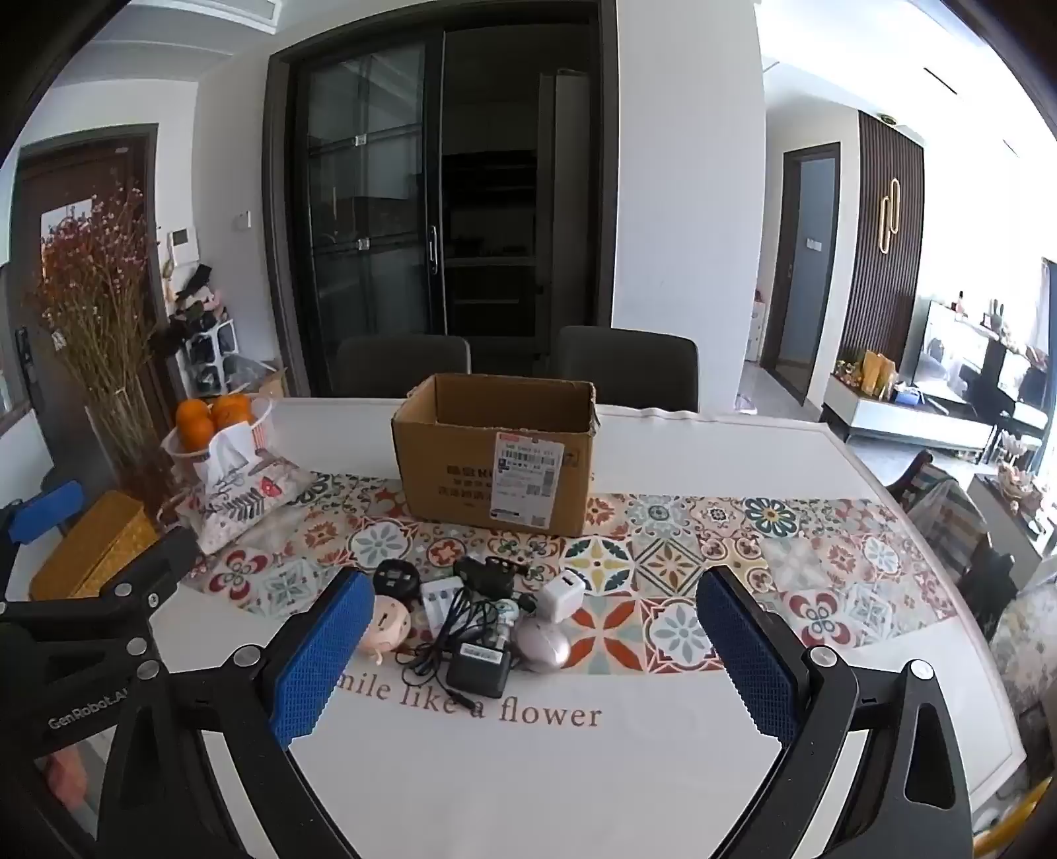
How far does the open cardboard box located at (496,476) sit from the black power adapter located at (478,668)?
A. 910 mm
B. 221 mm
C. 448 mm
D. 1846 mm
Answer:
B
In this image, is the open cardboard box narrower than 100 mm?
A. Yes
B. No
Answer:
B
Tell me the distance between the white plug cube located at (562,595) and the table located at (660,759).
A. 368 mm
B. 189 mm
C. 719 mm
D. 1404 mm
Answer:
B
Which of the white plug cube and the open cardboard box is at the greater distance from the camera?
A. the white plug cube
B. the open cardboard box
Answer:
B
